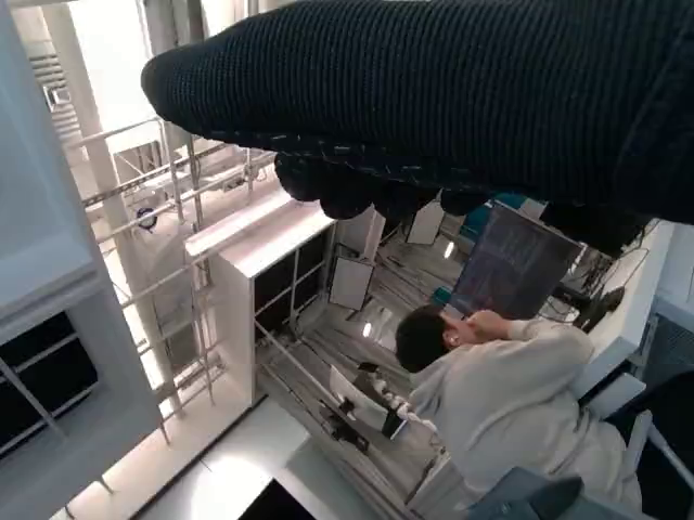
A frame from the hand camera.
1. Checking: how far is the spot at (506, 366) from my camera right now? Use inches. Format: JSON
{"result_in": 39.6}
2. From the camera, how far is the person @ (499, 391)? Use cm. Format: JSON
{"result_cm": 99.8}
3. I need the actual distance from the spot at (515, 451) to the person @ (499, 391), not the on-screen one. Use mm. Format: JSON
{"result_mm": 127}
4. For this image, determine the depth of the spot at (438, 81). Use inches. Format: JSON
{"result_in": 2.4}
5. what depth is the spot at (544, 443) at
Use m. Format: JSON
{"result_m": 0.930}
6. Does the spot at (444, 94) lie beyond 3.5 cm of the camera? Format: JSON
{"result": true}
